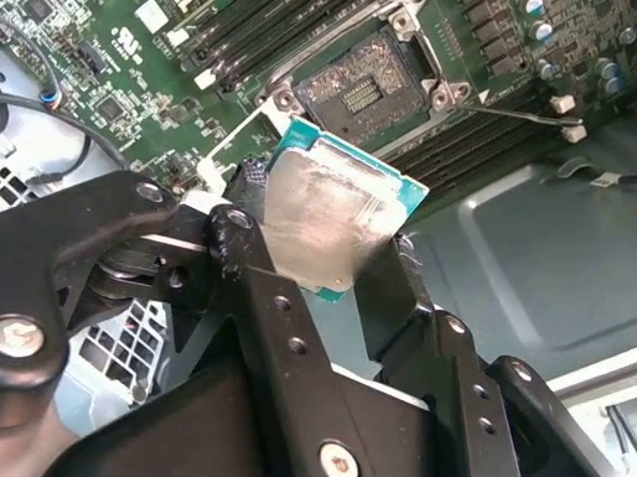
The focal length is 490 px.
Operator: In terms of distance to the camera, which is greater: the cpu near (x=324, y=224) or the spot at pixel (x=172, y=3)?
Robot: spot at pixel (x=172, y=3)
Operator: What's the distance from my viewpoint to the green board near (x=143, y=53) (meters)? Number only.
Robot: 0.257
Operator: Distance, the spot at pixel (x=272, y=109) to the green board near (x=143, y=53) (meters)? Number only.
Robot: 0.074
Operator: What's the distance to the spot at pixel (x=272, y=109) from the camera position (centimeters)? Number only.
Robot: 26.5
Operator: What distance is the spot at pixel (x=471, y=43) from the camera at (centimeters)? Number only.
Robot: 26.1
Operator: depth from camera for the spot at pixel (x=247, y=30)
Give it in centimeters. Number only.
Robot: 25.0
